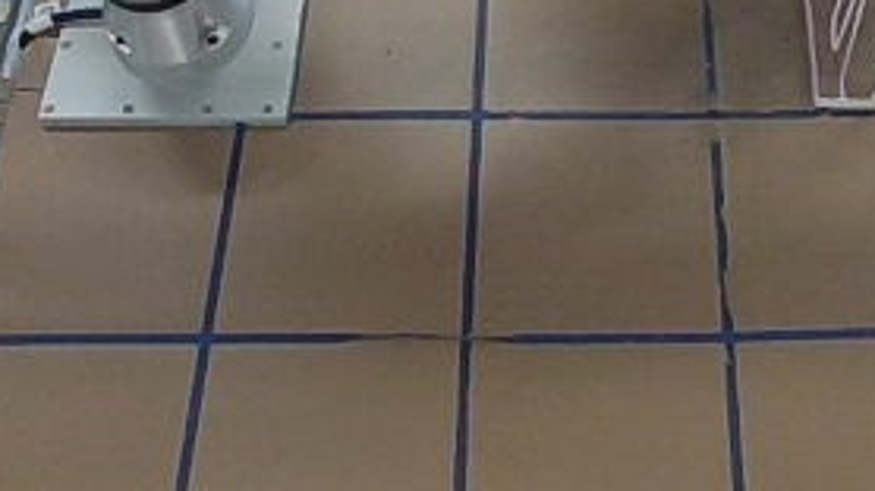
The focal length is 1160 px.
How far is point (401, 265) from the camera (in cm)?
109.7
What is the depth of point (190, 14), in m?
1.15
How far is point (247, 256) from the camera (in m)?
1.11
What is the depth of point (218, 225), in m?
1.12
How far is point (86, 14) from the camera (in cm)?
122.0
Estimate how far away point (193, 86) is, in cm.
118.5
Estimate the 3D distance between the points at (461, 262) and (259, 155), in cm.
23.9
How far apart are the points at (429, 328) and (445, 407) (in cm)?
7.8
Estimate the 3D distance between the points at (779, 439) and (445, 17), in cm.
56.0
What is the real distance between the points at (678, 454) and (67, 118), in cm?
69.7
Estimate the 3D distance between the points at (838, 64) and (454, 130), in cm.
39.8
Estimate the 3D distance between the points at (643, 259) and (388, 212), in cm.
25.1
